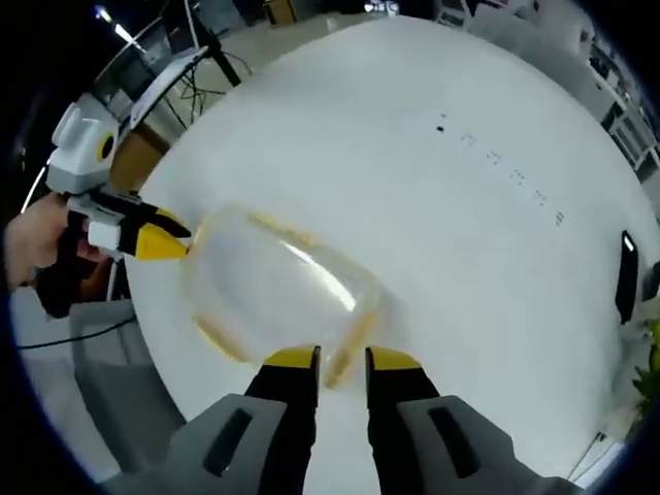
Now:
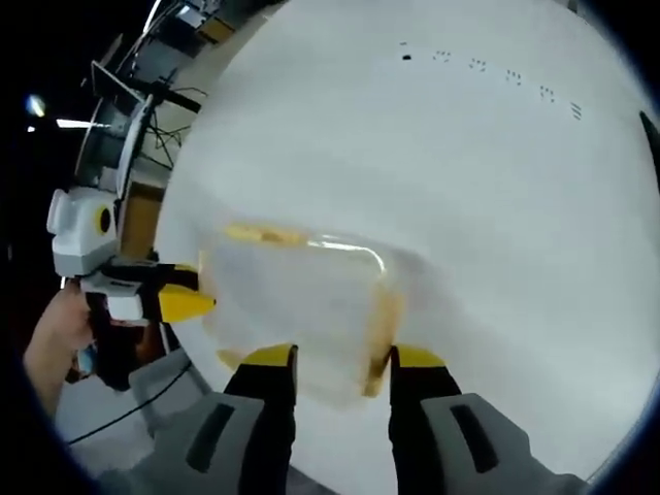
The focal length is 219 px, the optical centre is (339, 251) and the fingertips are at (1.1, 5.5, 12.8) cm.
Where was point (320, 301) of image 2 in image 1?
[300, 299]
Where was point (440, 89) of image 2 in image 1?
[453, 167]
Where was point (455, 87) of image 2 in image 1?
[465, 169]
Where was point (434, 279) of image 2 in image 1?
[401, 311]
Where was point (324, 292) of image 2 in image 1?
[307, 292]
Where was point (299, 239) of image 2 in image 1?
[300, 238]
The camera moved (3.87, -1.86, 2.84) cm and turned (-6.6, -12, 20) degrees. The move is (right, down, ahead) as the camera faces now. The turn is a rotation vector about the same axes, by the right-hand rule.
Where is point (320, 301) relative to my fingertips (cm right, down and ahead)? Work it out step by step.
Match in image 1: (300, 299)
Lens distortion: small
With the camera's turn undone = (300, 299) rotated by (6.6, 12, -20) degrees = (360, 275)
Parallax in x = 360 - 320 = 40 px
Pixels from centre = 360 - 339 = 21 px
Depth = (focal length · move right - pixels from centre · move ahead) / parallax = (219 · 3.87 - 21 · 2.84) / 40 = (847.53 - 59.64) / 40 = 787.89 / 40 = 19.7 cm
Right of the camera = (x - centre x) · depth / focal length = (320 - 339) · 19.7 / 219 = -1.7 cm
Down from the camera = (y - centre y) · depth / focal length = (301 - 251) · 19.7 / 219 = 4.5 cm
From the fingertips = (right, down, depth) - fingertips = (-1.7, 4.5, 19.7) - (1.1, 5.5, 12.8) = (-2.8, -1.0, 6.9) cm
Would closing now pinch that exact spot? no
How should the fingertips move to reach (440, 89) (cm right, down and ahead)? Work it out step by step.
Match in image 1: (453, 167)
Lens distortion: too large to triangulate
Depth by eye ≈ 15.4 cm
Right of the camera ≈ 9.9 cm
Down from the camera ≈ -15.9 cm
From the fingertips = (right, down, depth) - fingertips = (9.9, -15.9, 15.4) - (1.1, 5.5, 12.8) = (8.8, -21.4, 2.6) cm
Would closing now pinch that exact spot? no
